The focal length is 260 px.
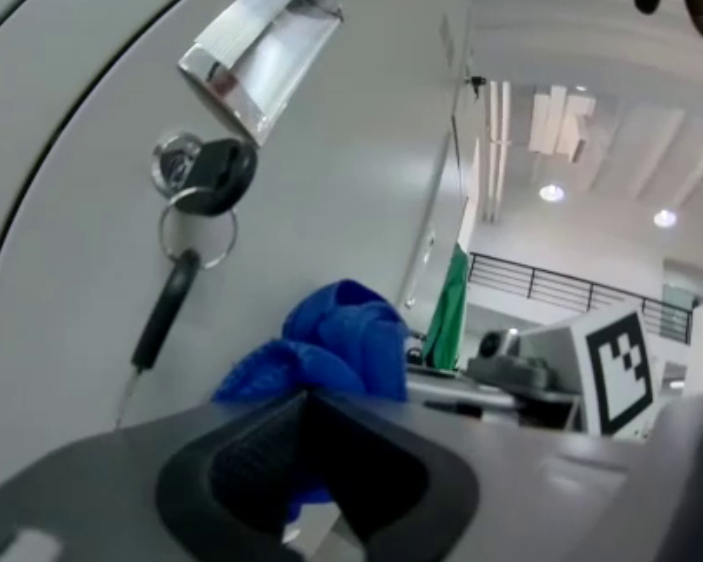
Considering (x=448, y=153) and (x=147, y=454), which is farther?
(x=448, y=153)

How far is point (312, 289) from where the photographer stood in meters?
0.149

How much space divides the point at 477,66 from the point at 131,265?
6.209 feet

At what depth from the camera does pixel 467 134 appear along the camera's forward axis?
0.463 m

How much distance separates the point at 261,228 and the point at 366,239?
0.100 metres

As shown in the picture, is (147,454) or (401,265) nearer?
(147,454)

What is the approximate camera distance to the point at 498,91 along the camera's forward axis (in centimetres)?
314.2

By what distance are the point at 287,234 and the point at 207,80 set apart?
0.072 meters

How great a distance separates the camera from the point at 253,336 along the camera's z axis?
0.117 meters

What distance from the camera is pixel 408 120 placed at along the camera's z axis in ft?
0.685

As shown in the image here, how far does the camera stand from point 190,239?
0.076 metres

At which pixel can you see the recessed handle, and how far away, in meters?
[261,46], 0.074 meters

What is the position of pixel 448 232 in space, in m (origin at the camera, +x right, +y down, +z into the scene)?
(0.172, -0.083, 0.459)

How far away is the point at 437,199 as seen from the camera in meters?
0.338

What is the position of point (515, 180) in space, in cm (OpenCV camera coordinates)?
(337.7, -193.4, 482.7)

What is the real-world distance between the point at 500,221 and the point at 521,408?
21.780 ft

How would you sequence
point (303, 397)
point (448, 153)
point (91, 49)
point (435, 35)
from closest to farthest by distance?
point (91, 49) < point (303, 397) < point (435, 35) < point (448, 153)

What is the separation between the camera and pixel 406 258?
0.931ft
